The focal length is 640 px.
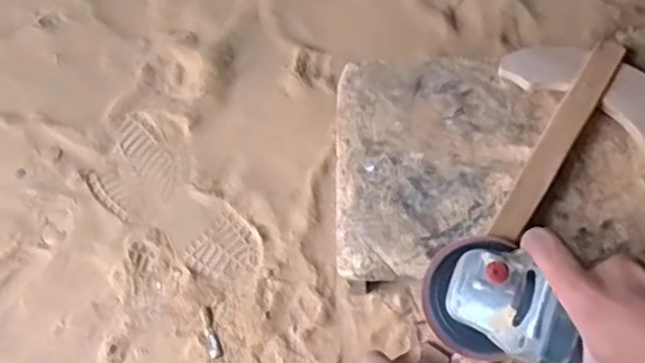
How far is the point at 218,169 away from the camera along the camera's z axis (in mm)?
757

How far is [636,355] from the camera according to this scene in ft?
1.194

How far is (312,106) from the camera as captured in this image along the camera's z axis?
77.2 cm

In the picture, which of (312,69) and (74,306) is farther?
(312,69)

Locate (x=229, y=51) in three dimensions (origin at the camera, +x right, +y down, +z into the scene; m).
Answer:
(-0.114, -0.161, 0.789)

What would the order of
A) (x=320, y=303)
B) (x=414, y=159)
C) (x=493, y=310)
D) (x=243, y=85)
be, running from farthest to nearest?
(x=243, y=85) → (x=320, y=303) → (x=414, y=159) → (x=493, y=310)

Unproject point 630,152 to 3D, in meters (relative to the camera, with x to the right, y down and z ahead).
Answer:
(0.277, -0.026, 0.576)

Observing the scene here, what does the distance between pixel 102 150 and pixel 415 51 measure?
1.314 ft

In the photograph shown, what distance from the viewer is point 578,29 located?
2.579ft

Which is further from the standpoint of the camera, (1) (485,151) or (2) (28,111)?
(2) (28,111)

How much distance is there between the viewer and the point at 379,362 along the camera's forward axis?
0.488 meters

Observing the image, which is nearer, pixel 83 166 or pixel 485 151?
pixel 485 151

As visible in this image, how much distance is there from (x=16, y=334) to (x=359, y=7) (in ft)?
1.853

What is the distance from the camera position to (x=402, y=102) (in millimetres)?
603

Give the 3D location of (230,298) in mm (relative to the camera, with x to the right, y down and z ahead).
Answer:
(-102, 130, 710)

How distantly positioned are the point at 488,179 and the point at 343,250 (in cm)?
14.6

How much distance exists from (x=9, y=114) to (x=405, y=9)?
499 millimetres

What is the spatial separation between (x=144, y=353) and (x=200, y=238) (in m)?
0.139

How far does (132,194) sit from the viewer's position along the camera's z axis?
0.745 meters

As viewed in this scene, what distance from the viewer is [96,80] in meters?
0.790

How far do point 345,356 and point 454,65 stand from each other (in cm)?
32.8

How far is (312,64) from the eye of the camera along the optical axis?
2.586 feet

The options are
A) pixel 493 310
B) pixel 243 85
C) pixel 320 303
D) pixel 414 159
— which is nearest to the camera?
pixel 493 310
